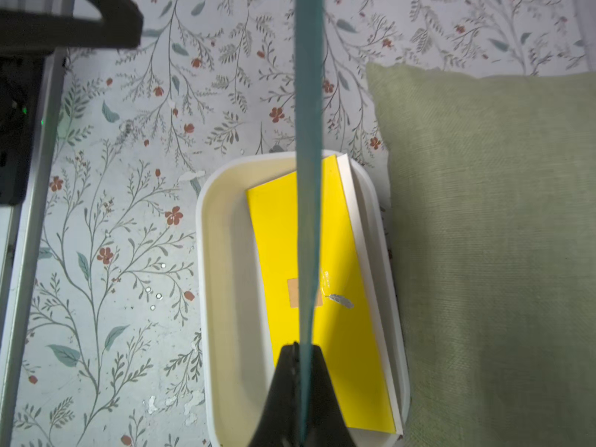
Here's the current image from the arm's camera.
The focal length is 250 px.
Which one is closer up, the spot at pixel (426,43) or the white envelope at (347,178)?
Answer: The white envelope at (347,178).
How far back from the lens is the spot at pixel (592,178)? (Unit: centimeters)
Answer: 17.6 cm.
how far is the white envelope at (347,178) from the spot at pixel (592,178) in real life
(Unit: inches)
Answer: 6.8 in.
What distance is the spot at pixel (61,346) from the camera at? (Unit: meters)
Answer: 0.253 m.
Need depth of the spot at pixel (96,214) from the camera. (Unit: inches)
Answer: 10.8 in.
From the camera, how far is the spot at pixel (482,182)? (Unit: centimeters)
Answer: 19.5 cm.
